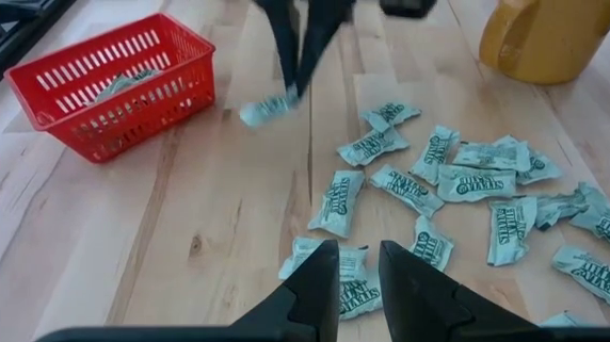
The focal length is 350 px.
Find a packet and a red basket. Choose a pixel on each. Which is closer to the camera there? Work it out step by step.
Packet: at (390, 180), depth ≈ 26.2 cm
Red basket: at (59, 81), depth ≈ 32.3 cm
Depths: 26.2 < 32.3
Answer: packet
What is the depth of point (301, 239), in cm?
23.6
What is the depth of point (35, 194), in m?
0.284
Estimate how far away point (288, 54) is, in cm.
25.8
